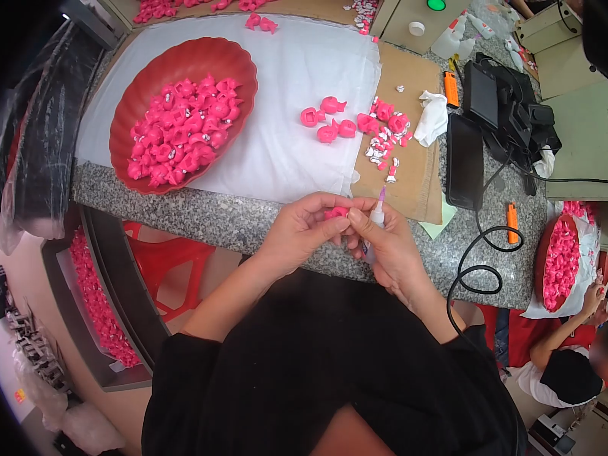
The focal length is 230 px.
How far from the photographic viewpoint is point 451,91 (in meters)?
0.30

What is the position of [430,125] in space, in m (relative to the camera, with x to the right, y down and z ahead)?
(0.184, -0.160, 0.290)

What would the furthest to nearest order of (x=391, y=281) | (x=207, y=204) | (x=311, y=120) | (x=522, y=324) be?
(x=522, y=324) → (x=207, y=204) → (x=311, y=120) → (x=391, y=281)

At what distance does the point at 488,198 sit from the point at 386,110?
0.798ft

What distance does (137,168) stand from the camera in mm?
266

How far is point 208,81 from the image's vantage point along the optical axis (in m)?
0.28

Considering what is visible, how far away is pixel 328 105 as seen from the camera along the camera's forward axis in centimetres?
28.1

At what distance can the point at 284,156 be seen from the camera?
0.974 ft

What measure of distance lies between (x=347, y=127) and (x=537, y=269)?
1.655ft

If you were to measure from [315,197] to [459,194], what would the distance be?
23.9cm

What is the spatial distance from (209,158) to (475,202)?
16.05 inches

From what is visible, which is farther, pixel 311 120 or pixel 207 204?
pixel 207 204

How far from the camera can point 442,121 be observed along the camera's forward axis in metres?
0.29

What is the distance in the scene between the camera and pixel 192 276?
91.4 centimetres

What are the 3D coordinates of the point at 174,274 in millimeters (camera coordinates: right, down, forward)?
(-611, 202, 953)

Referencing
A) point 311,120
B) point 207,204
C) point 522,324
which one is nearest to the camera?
point 311,120

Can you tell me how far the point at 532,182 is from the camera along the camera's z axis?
0.30 m

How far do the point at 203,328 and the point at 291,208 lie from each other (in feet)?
0.65

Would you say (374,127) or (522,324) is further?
(522,324)

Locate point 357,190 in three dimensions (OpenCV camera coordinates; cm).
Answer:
(7.1, -5.1, 30.9)

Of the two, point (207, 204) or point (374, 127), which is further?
point (207, 204)

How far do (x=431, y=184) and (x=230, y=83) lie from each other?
332mm

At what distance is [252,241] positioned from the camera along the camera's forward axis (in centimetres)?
31.8
